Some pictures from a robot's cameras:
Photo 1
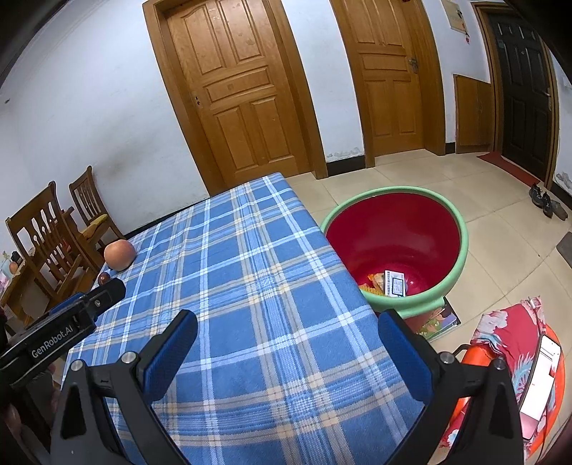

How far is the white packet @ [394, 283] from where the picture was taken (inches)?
18

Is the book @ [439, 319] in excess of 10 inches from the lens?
yes

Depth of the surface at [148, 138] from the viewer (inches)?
50

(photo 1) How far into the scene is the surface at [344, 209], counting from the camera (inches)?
15

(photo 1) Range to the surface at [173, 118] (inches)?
49

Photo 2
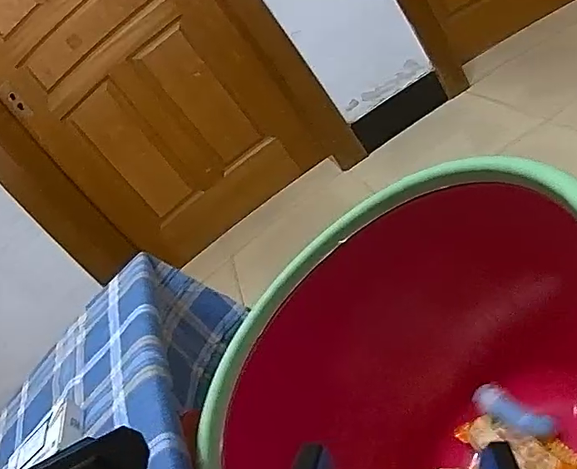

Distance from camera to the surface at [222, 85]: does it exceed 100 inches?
no

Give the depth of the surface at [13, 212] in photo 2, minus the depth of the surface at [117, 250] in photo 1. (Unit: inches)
45

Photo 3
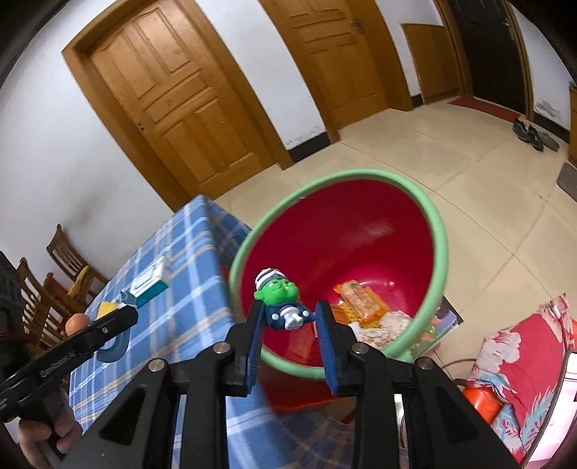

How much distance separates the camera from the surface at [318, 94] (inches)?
52

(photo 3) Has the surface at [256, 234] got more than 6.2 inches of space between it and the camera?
yes

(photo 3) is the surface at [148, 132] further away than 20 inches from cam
yes

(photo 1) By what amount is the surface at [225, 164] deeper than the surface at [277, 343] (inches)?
61

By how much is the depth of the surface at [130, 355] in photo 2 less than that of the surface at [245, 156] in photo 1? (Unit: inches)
56

